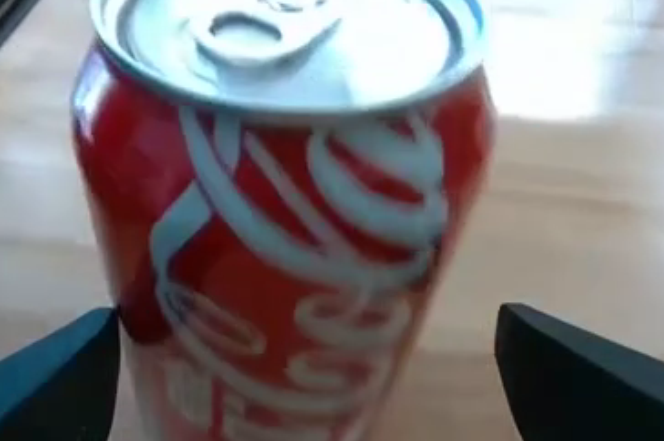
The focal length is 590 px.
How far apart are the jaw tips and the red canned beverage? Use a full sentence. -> The distance from the fingertips to the red canned beverage is 0.06 meters.
